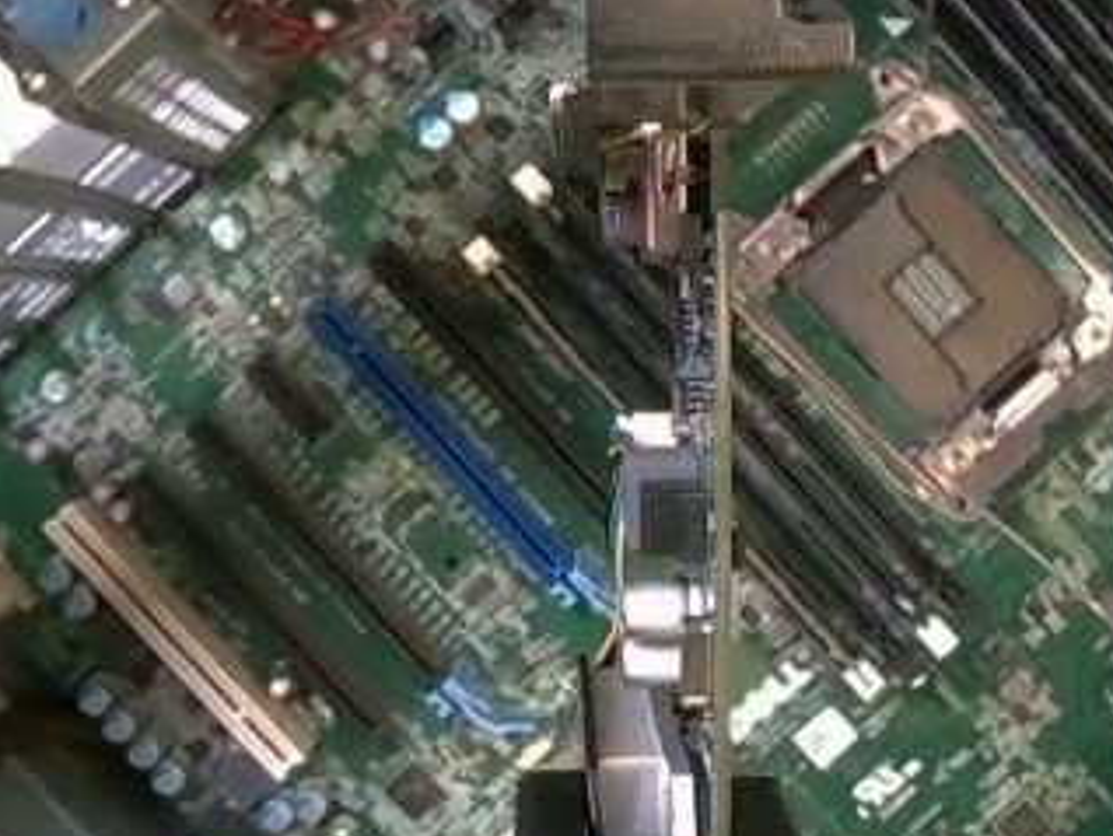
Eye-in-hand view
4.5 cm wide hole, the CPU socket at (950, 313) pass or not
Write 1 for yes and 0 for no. 0
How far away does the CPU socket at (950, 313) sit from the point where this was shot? 34.4 cm.
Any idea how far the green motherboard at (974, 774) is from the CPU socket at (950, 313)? 11.8 cm.
